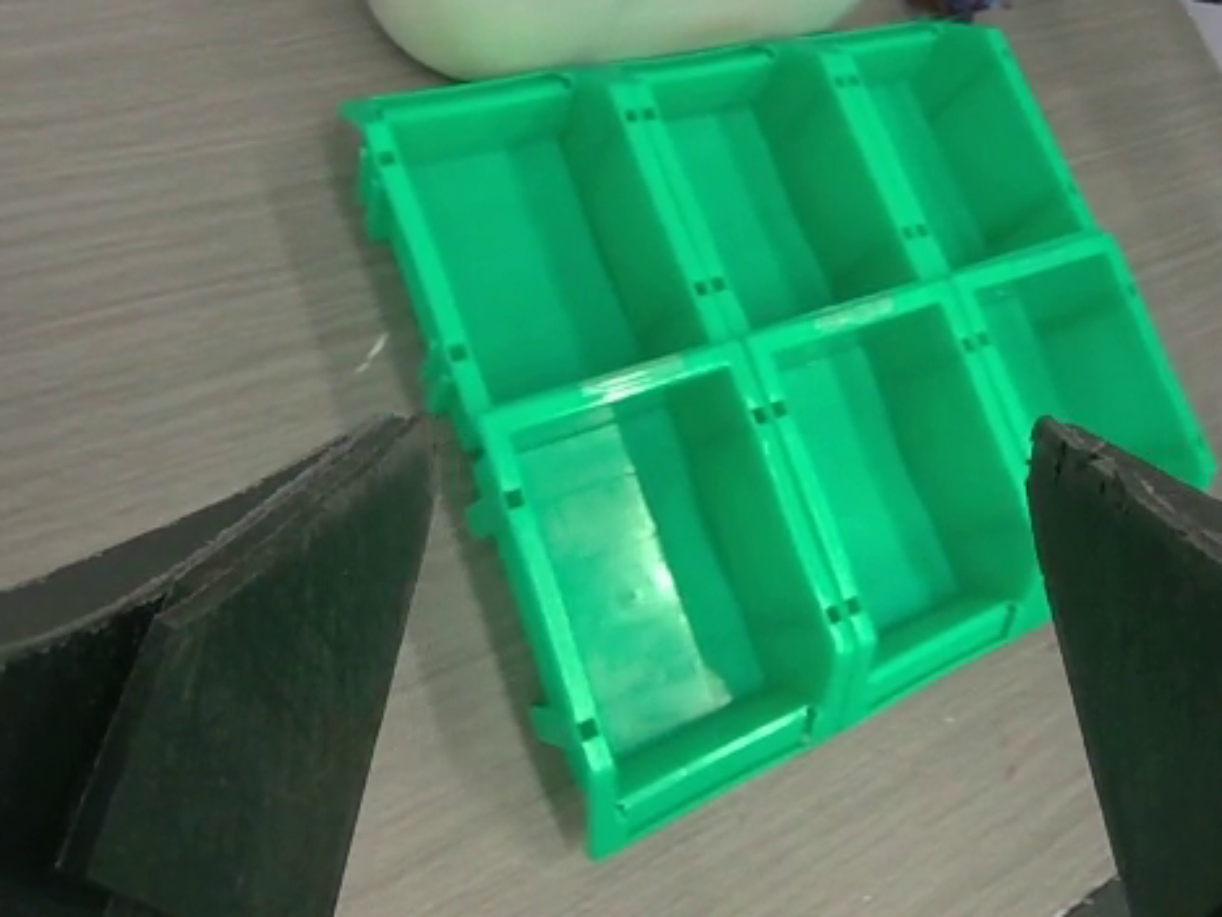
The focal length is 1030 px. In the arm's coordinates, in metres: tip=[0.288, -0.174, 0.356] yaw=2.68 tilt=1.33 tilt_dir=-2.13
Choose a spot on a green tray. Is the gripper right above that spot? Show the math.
Green tray: at (849, 327)
Spot straight below the gripper: (435, 667)
Error right in the picture ≈ 0.159 m
Error up in the picture ≈ 0.146 m
Picture right, in the arm's axes = (cos(yaw), sin(yaw)) = (cos(2.68), sin(2.68)) = (-0.895, 0.445)
Picture up, in the arm's axes = (-sin(yaw), cos(yaw)) = (-0.445, -0.895)
Move = error right × picture right + error up × picture up = 0.159 × (-0.895, 0.445) + 0.146 × (-0.445, -0.895) = (-0.207, -0.060) m
Target = tip + move = (0.288, -0.174) + (-0.207, -0.060) = (0.081, -0.234) m
Distance to move = √((-0.207)² + (-0.060)²) = 0.216 m
Lined up (within 0.02 m)? 0.216 ≥ 0.02, so no
